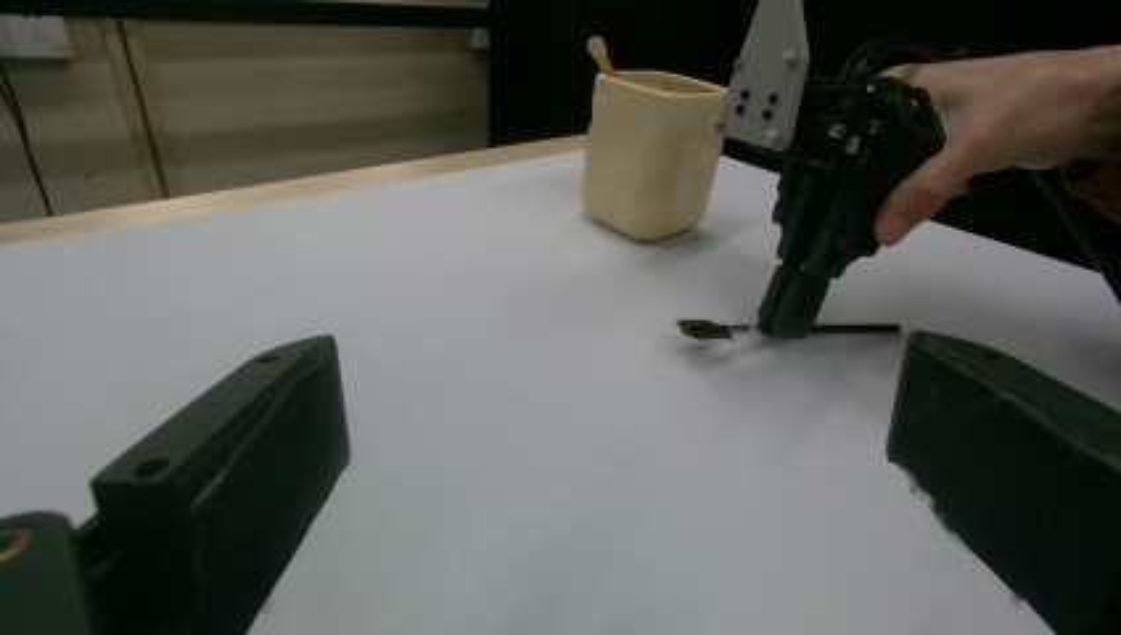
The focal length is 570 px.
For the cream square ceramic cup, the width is 9.4 centimeters.
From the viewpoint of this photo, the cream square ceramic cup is 39.2 centimeters away.
